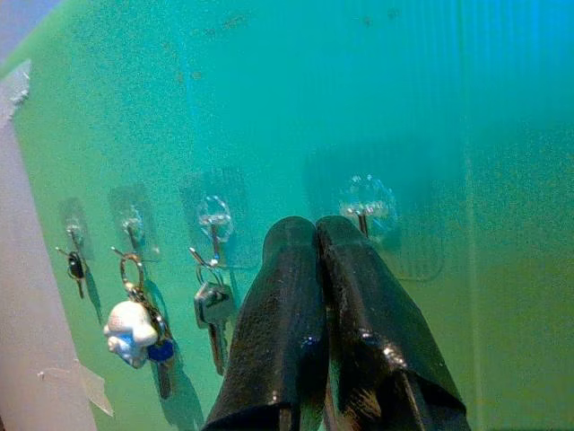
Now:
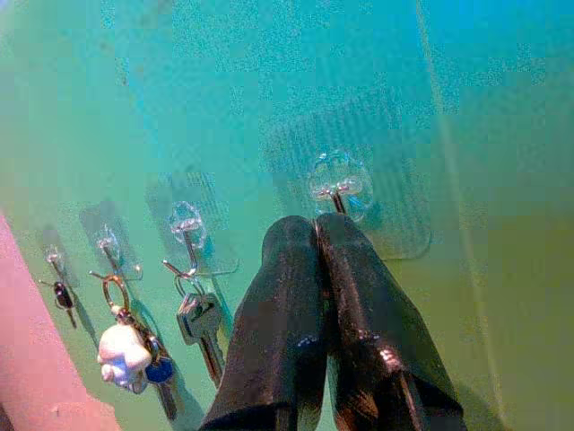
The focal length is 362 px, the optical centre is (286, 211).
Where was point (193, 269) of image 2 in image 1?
[214, 260]
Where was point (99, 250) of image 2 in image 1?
[121, 228]
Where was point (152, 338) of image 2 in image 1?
[159, 318]
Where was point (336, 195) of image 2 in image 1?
[363, 215]
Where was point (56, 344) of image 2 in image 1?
[57, 310]
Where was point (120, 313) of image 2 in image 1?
[133, 291]
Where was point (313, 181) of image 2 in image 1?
[343, 200]
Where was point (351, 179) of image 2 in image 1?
[379, 203]
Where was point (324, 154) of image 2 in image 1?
[358, 178]
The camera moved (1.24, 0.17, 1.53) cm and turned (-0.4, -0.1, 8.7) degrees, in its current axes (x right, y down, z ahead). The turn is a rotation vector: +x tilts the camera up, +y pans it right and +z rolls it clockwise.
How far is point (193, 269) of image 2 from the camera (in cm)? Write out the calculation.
Match in image 1: (214, 260)
Lens distortion: small
Without the rotation = (214, 260) rotated by (0.4, 0.1, -8.7) degrees = (223, 268)
Parallax in x = 223 - 193 = 30 px
Pixels from centre = 223 - 286 = -63 px
Depth = (focal length * move right - pixels from centre * move ahead) / parallax = (362 * 1.24 - (-63) * 1.53) / 30 = (448.88 - (-96.39)) / 30 = 545.27 / 30 = 18.2 cm
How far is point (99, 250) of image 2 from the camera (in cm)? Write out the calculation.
Match in image 1: (121, 228)
Lens distortion: small
Without the rotation = (121, 228) rotated by (0.4, 0.1, -8.7) degrees = (126, 250)
Parallax in x = 126 - 99 = 27 px
Pixels from centre = 126 - 286 = -160 px
Depth = (focal length * move right - pixels from centre * move ahead) / parallax = (362 * 1.24 - (-160) * 1.53) / 27 = (448.88 - (-244.8)) / 27 = 693.68 / 27 = 25.7 cm
